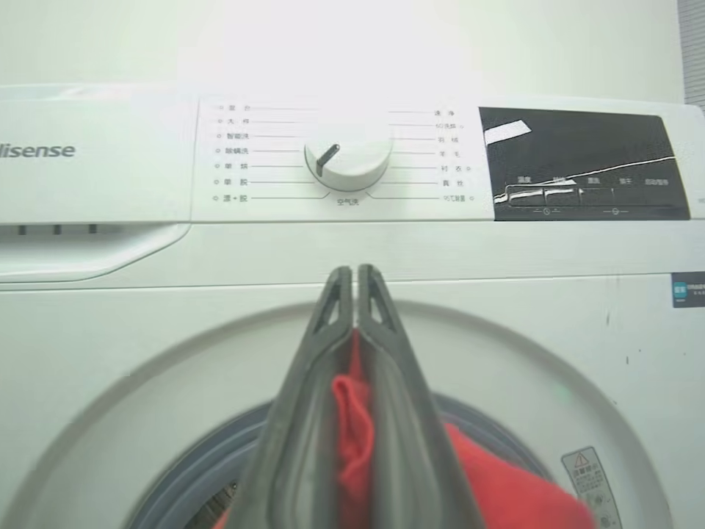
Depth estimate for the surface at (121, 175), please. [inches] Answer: 8.9
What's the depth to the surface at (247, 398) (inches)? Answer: 9.7
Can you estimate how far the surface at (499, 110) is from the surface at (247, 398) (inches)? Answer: 10.5
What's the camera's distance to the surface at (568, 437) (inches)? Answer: 10.4
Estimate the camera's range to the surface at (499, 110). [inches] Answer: 10.0
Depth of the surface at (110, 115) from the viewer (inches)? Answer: 9.2
